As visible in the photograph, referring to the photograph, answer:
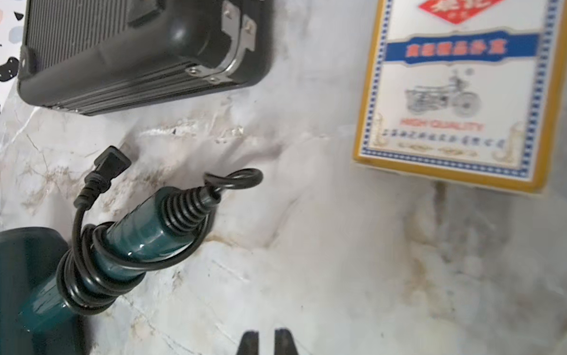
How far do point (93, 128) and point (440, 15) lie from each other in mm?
288

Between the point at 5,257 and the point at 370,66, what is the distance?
11.65 inches

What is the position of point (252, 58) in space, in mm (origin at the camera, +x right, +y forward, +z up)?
(-16, 157, 55)

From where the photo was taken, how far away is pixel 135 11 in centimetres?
13.6

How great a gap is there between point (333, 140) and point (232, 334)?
11.3cm

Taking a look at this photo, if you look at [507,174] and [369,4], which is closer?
[507,174]

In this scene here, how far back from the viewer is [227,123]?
189 millimetres

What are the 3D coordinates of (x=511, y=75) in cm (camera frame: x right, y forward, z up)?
(6.9, 10.0, 2.9)

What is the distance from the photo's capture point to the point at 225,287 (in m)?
0.18

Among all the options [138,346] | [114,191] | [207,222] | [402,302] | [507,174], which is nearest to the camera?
[507,174]

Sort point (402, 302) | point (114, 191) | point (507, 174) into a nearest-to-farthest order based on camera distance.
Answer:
point (507, 174)
point (402, 302)
point (114, 191)

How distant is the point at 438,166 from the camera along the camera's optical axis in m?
0.11

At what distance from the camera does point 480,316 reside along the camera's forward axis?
0.382ft

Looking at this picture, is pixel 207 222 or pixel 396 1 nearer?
pixel 396 1

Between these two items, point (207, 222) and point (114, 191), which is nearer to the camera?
point (207, 222)

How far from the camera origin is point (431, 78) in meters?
0.11

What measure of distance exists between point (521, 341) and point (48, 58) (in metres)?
0.28

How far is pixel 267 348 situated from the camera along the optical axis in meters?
0.17

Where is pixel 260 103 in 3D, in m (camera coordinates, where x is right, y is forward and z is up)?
(-0.013, 0.175, 0.038)

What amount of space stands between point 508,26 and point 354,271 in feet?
0.32

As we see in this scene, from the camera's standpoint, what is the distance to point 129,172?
24.6 centimetres

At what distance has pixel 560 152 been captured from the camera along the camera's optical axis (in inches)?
4.18

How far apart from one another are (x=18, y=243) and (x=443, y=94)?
1.032 ft
